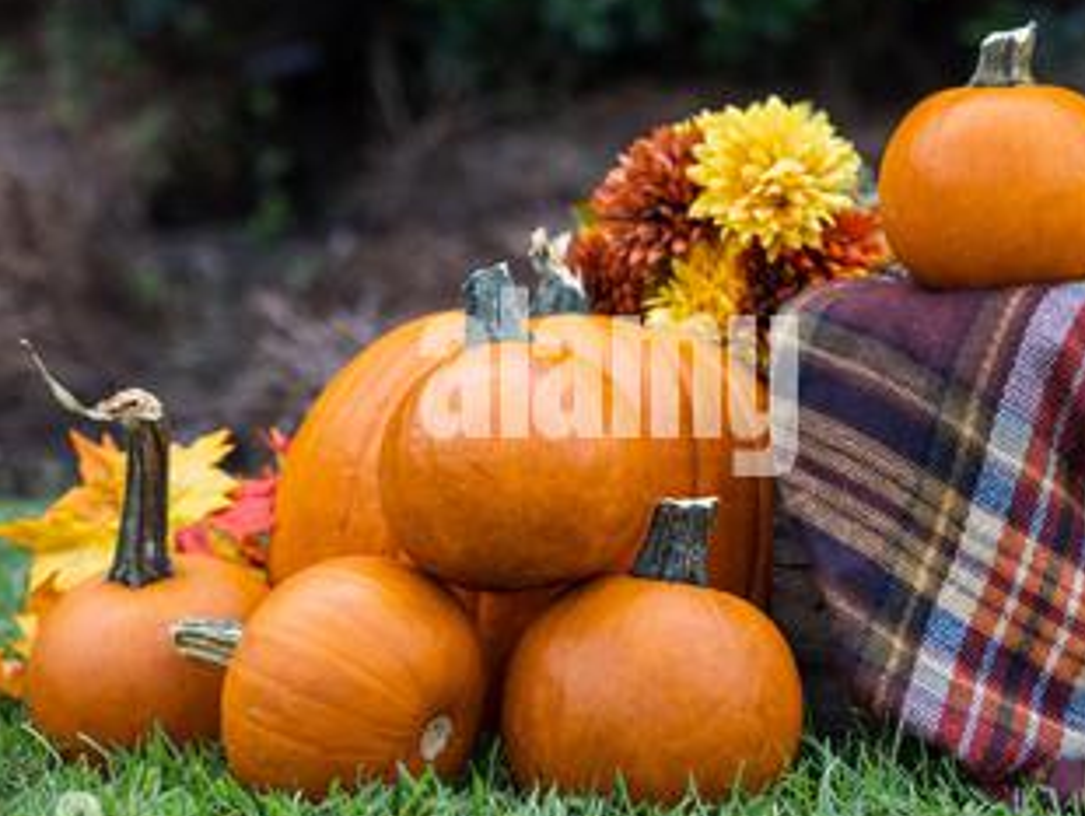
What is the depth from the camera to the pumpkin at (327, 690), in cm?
236.9
